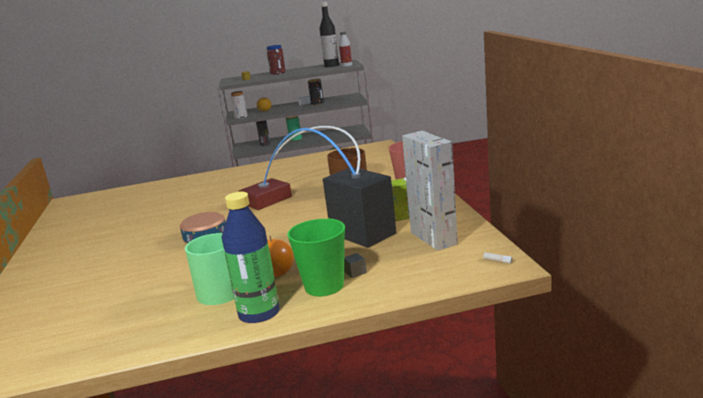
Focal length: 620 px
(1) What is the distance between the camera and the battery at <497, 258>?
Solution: 95.2cm.
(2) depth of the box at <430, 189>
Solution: 98.3cm.
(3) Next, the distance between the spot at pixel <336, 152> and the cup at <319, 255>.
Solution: 49.5cm.
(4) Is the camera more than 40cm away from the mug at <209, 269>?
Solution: Yes.
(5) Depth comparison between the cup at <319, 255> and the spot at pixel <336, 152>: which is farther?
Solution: The spot at pixel <336, 152>.
